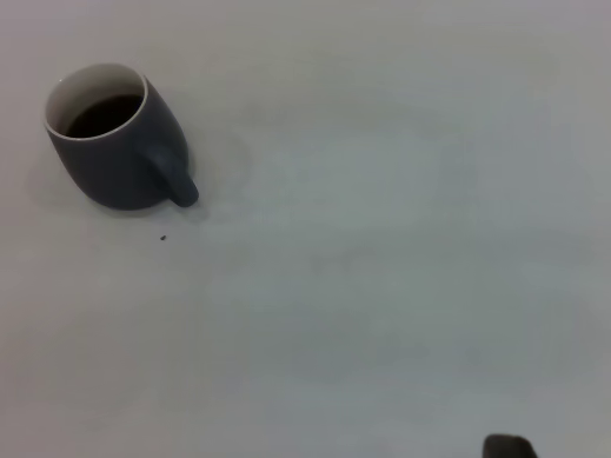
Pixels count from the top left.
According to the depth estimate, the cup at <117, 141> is 538 mm from the camera.
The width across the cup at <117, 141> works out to 94 mm.
